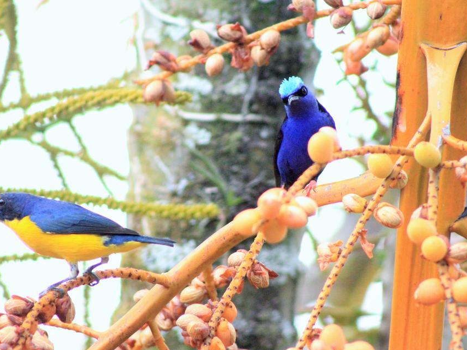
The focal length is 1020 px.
more remote of pixel (279, 76) and pixel (418, 317) - Pixel (279, 76)
the dark blue bird at (296, 130) z-depth - 24.8 inches
the bird perched on branch at (64, 231) observed depth - 22.1 inches
pixel (257, 75) camera distance - 24.8 inches
distance camera to pixel (127, 239) - 22.1 inches
